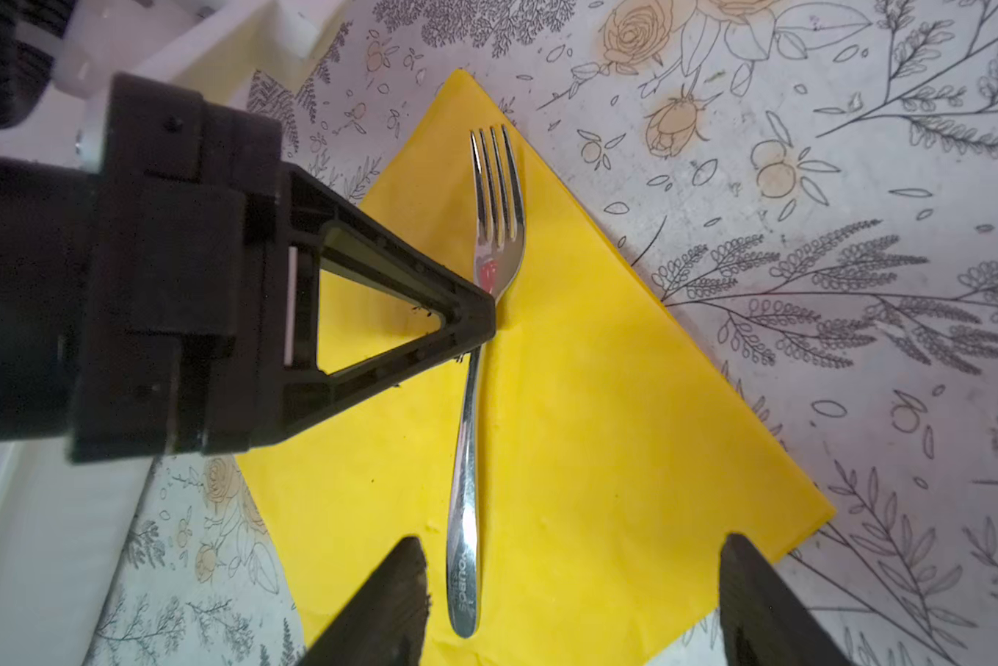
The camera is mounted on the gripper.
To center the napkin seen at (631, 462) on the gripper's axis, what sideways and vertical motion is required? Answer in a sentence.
It's 0.8 inches right and 1.0 inches down in the gripper's frame.
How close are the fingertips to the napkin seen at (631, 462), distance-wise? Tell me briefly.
2.3 inches, roughly.
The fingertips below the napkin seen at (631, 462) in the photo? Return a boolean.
True.
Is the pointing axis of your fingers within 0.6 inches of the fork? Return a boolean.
false
